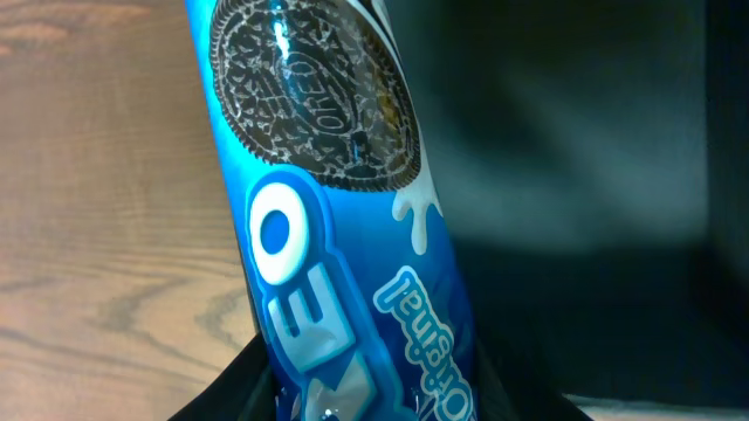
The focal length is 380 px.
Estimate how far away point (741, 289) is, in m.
0.172
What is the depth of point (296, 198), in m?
0.066
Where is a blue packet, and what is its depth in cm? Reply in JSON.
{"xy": [359, 299], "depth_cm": 6.5}
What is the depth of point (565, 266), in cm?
19.6
